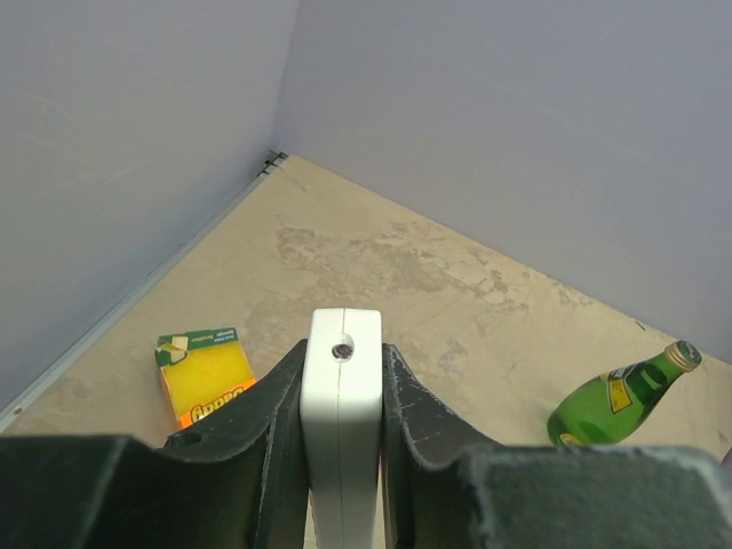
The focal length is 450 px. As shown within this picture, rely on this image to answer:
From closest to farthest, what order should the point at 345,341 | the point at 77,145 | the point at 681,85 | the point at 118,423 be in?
the point at 345,341, the point at 77,145, the point at 118,423, the point at 681,85

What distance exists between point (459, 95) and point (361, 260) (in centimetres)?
26.8

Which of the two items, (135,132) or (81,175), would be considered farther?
(135,132)

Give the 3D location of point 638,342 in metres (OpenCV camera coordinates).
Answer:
(0.430, 0.104, 0.714)

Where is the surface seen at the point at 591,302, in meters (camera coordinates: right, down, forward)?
(0.370, 0.041, 0.749)

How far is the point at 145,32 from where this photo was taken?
36.7 centimetres

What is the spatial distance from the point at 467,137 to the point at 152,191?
43.3 cm

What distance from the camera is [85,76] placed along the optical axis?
1.079ft

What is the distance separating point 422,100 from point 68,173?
462 millimetres

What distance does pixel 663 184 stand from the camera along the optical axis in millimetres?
614

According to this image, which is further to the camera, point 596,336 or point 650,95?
point 596,336

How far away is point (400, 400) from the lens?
93 millimetres

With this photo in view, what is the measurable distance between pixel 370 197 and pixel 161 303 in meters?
0.382

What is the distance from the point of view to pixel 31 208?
33.6 cm

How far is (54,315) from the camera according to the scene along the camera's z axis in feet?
1.351

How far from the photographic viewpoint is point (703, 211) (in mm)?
620

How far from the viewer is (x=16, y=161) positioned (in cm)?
30.7

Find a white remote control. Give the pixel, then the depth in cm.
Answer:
(341, 424), 10.5 cm
